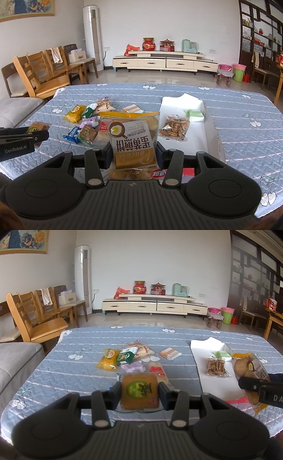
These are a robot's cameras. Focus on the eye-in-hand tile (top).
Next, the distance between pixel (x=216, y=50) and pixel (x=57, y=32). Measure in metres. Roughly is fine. About 3.37 m apart.
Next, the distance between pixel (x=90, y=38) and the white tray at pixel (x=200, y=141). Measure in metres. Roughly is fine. About 3.10 m apart.
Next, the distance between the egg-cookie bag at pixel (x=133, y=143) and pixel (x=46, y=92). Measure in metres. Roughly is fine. About 1.29 m apart.
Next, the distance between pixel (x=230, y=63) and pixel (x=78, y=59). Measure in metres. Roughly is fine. About 3.34 m apart.
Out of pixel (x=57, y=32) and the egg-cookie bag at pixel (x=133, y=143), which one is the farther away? Probably pixel (x=57, y=32).
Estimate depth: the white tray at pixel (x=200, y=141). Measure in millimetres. Estimated at 316 mm.
